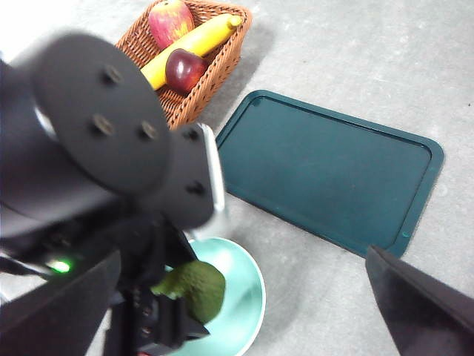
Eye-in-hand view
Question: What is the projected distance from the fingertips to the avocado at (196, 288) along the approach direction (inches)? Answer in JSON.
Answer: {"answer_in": 3.5}

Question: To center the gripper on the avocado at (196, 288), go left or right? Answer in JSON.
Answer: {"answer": "left"}

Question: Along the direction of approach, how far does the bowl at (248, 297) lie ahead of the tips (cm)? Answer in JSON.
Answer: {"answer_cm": 16.9}

